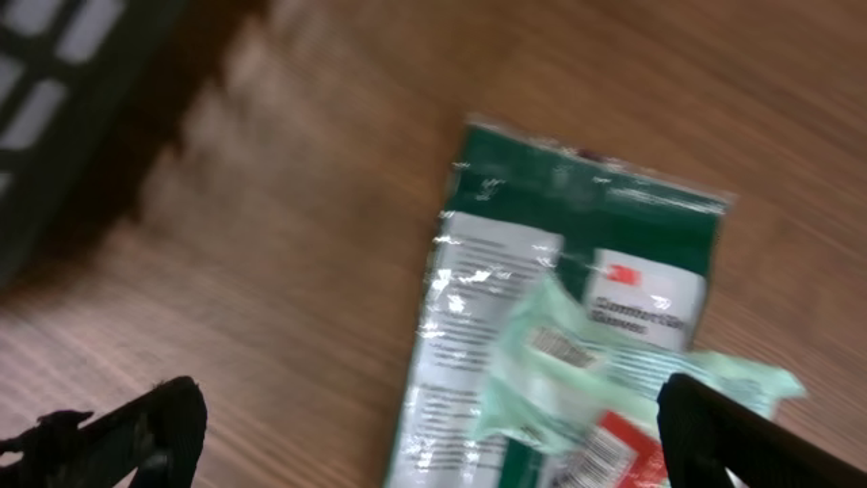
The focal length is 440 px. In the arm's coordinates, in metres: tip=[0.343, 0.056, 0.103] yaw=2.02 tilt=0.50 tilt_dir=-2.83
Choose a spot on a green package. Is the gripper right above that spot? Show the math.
Green package: at (556, 210)
Spot straight below the gripper: (414, 324)
Error right in the image ≈ 0.069 m
Error up in the image ≈ 0.056 m
Image right, in the arm's axes = (cos(yaw), sin(yaw)) = (cos(2.02), sin(2.02)) = (-0.434, 0.901)
Image up, in the arm's axes = (-sin(yaw), cos(yaw)) = (-0.901, -0.434)
Move = error right × image right + error up × image up = 0.069 × (-0.434, 0.901) + 0.056 × (-0.901, -0.434) = (-0.080, 0.038) m
Target = tip + move = (0.343, 0.056) + (-0.080, 0.038) = (0.263, 0.094) m
Distance to move = √((-0.080)² + 0.038²) = 0.089 m
Lined up (within 0.02 m)? 0.089 ≥ 0.02, so no
